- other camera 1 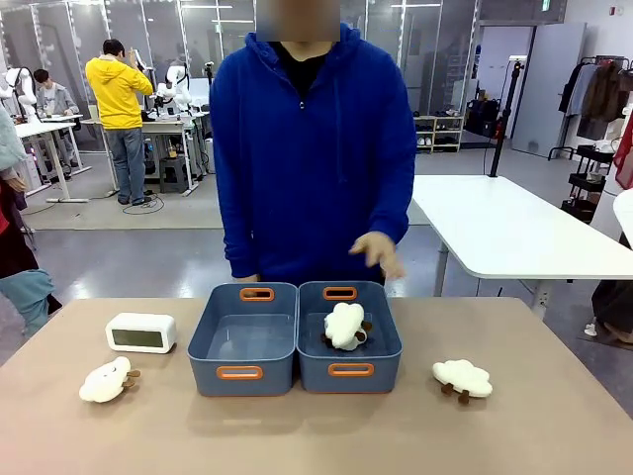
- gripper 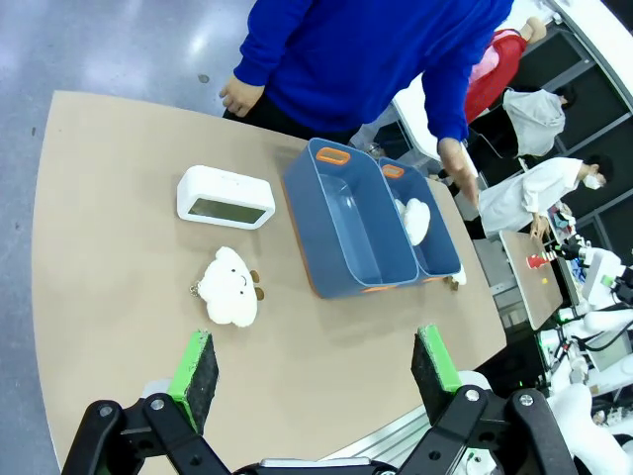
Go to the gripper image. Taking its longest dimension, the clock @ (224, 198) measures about 14 cm.
